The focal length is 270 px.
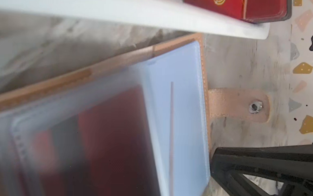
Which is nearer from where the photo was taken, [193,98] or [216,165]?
[193,98]

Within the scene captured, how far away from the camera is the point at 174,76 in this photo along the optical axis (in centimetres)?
14.7

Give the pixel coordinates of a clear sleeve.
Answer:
[98,184]

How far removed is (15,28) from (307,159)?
0.198 m

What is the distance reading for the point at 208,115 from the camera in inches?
7.74

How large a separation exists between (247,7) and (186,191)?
107 millimetres

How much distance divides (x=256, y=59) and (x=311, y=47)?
0.359m

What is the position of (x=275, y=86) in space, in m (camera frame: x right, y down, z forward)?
(0.194, -0.017, 0.427)

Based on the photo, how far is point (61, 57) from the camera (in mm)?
99

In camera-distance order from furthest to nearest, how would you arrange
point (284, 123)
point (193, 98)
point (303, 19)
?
point (303, 19) → point (284, 123) → point (193, 98)

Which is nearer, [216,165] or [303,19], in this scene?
[216,165]

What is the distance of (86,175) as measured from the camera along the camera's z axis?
3.84 inches

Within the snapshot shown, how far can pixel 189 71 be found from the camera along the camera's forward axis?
0.162 metres

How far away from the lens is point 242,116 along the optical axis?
0.605 ft

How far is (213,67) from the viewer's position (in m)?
0.213

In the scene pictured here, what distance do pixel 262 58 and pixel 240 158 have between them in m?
0.192

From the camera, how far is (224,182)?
199 mm

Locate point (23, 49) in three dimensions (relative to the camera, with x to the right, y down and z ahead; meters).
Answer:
(-0.041, -0.014, 0.087)
